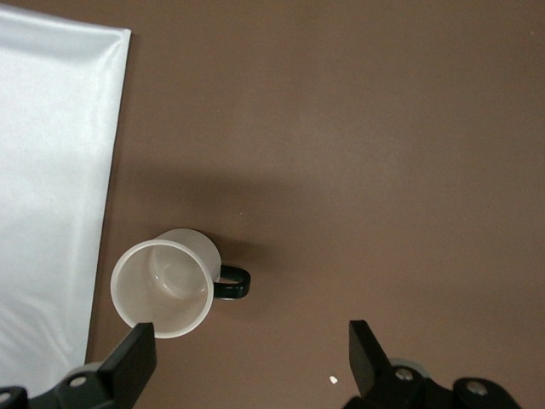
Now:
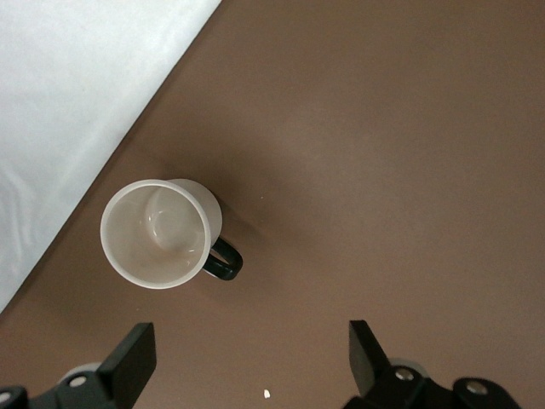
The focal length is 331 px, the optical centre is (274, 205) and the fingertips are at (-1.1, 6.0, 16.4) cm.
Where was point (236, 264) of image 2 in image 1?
[244, 279]
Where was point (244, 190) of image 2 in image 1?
[223, 215]
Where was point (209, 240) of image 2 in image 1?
[209, 274]
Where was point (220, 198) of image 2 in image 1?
[208, 232]
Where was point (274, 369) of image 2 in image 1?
[320, 361]
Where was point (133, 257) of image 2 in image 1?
[155, 317]
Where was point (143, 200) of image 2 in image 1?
[143, 264]
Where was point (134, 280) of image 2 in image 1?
[164, 336]
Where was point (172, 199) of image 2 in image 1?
[168, 253]
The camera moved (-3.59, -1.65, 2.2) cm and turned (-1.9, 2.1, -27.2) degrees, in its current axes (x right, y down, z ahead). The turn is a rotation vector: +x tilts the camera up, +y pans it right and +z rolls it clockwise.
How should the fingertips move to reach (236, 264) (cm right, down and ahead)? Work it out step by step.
Same point in image 1: (244, 279)
Lens distortion: small
Without the rotation = (244, 279) rotated by (1.9, -2.1, 27.2) degrees = (204, 244)
Disparity in x = 204 − 236 = -32 px
Pixels from centre = 204 − 274 = -70 px
Depth = (focal length × move right − pixels from centre × move ahead) ÷ disparity = (331 × (-3.59) − (-70) × 2.2) ÷ (-32) = (-1188.29 − (-154)) ÷ (-32) = -1034.29 ÷ (-32) = 32.3 cm
Right of the camera = (x − centre x) × depth ÷ focal length = (236 − 274) × 32.3 ÷ 331 = -3.7 cm
Down from the camera = (y − centre y) × depth ÷ focal length = (264 − 205) × 32.3 ÷ 331 = 5.8 cm
From the fingertips = (right, down, depth) − fingertips = (-3.7, 5.8, 32.3) − (-1.1, 6.0, 16.4) = (-2.6, -0.2, 15.9) cm
Is that point where the fingertips would close? no
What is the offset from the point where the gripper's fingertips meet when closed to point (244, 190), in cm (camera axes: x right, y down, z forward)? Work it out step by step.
Same point in image 1: (223, 215)
Lens distortion: small
Without the rotation = (223, 215) rotated by (1.9, -2.1, 27.2) degrees = (215, 177)
Disparity in x = 215 − 244 = -29 px
Pixels from centre = 215 − 274 = -59 px
Depth = (focal length × move right − pixels from centre × move ahead) ÷ disparity = (331 × (-3.59) − (-59) × 2.2) ÷ (-29) = (-1188.29 − (-129.8)) ÷ (-29) = -1058.49 ÷ (-29) = 36.5 cm
Right of the camera = (x − centre x) × depth ÷ focal length = (244 − 274) × 36.5 ÷ 331 = -3.3 cm
Down from the camera = (y − centre y) × depth ÷ focal length = (190 − 205) × 36.5 ÷ 331 = -1.7 cm
From the fingertips = (right, down, depth) − fingertips = (-3.3, -1.7, 36.5) − (-1.1, 6.0, 16.4) = (-2.2, -7.7, 20.1) cm
Is that point where the fingertips would close? no
